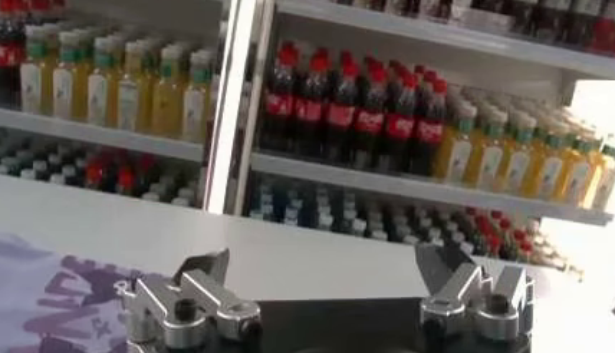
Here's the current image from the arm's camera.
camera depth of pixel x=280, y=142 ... 1.097m
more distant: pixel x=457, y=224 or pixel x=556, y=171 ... pixel x=457, y=224
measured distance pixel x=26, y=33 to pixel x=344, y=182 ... 0.783m
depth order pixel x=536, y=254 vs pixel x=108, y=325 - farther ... pixel x=536, y=254
